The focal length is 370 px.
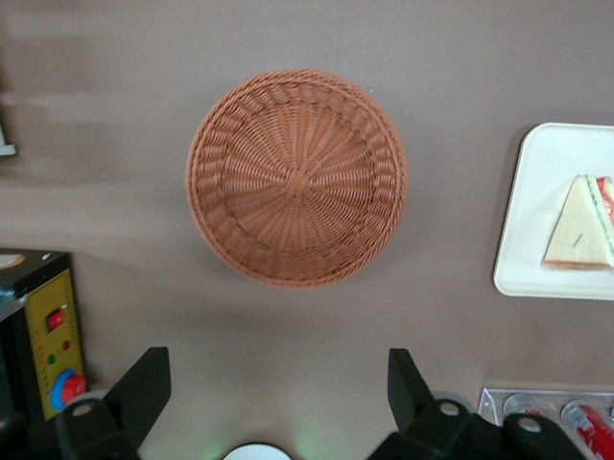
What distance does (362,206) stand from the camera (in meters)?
0.543

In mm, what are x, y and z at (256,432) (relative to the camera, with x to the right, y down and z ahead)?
(-98, 368, 687)

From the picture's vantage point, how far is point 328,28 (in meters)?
0.487

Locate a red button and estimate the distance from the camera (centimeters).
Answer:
(74, 387), 60.0 centimeters

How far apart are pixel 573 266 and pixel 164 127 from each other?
25.73 inches

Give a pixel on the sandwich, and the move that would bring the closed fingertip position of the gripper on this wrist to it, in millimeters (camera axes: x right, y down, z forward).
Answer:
(579, 231), offset (393, -57, 357)

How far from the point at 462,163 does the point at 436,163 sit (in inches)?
1.55

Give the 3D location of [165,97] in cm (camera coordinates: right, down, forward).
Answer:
(-19.9, -19.1, 51.3)

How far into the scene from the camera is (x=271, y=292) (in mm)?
602

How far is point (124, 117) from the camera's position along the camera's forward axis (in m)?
0.520

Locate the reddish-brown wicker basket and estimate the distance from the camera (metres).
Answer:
[297, 177], 0.531 metres

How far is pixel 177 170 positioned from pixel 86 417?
0.483 m

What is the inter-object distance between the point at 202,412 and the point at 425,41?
0.701m

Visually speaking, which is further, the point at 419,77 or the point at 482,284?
the point at 482,284

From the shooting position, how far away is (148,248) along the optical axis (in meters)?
0.579

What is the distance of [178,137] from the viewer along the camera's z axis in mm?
528

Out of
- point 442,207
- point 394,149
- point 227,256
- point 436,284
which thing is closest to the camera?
point 394,149

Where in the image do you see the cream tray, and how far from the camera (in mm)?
(552, 191), 551 mm

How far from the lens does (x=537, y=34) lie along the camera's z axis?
49.0 centimetres

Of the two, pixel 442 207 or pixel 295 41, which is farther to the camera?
pixel 442 207

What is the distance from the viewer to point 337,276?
53.2 cm
